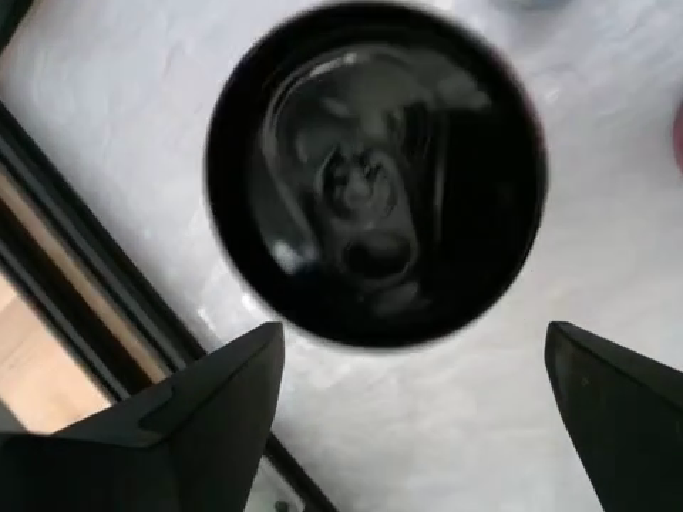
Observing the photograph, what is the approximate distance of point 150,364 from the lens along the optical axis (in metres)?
0.309

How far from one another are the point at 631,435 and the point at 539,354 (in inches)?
6.32

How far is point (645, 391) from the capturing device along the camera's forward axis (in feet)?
0.226

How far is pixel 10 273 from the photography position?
1.002 feet

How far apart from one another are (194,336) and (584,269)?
226 mm

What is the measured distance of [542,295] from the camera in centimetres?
21.6

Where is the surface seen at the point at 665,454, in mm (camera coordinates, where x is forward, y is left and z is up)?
(65, -49, -30)

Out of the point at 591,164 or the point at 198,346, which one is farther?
the point at 198,346

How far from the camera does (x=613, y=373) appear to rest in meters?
0.077

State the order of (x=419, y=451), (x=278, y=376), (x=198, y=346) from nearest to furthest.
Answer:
1. (x=278, y=376)
2. (x=419, y=451)
3. (x=198, y=346)

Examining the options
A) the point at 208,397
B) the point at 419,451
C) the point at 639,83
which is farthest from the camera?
the point at 419,451

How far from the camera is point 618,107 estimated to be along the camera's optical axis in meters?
0.186

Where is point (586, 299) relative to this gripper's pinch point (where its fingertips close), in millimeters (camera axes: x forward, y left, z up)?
(100, -98, 0)

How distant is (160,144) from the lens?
26.4 cm

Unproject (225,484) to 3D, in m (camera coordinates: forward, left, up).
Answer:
(0.076, 0.019, -0.038)

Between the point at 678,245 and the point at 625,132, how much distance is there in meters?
0.053

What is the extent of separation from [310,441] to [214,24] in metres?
0.241

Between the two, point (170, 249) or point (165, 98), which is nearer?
point (165, 98)

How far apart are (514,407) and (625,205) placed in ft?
0.376

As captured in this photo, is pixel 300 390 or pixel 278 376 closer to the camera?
pixel 278 376

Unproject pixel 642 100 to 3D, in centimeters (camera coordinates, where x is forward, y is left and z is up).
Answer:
(18.2, -12.4, 6.4)

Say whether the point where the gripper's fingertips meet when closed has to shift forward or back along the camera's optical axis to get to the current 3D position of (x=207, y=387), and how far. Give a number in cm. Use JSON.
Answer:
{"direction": "back", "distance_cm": 3.6}

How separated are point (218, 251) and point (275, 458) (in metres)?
0.131

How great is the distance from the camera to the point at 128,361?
1.023 ft

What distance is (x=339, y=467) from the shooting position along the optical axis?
0.284 meters

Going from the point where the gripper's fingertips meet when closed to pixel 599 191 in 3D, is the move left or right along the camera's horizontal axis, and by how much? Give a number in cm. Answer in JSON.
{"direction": "right", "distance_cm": 9.8}

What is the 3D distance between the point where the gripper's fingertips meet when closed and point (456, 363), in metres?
0.144
